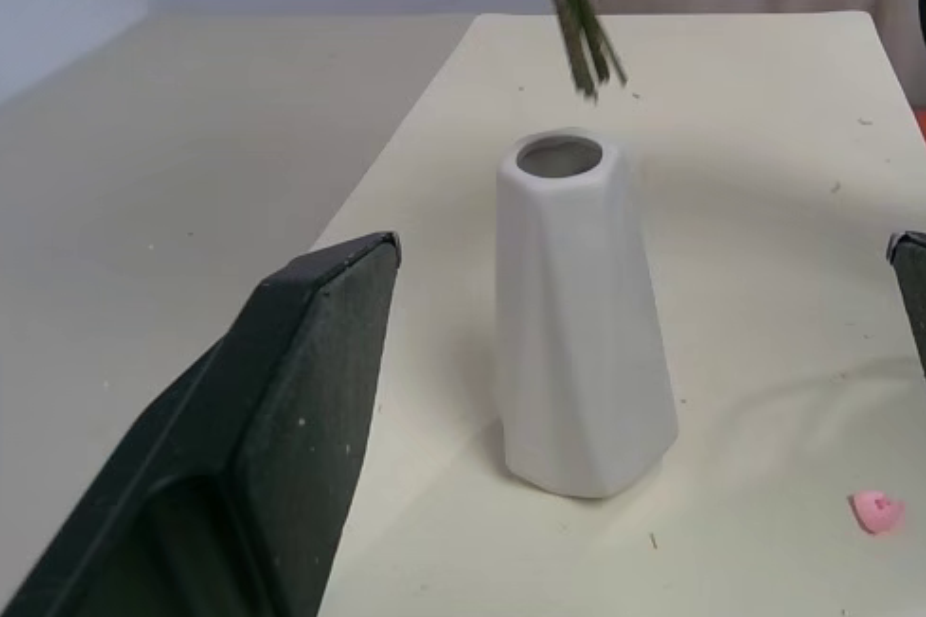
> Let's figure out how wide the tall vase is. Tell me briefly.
My estimate is 0.061 m.
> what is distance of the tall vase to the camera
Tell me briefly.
I'd estimate 0.276 m.
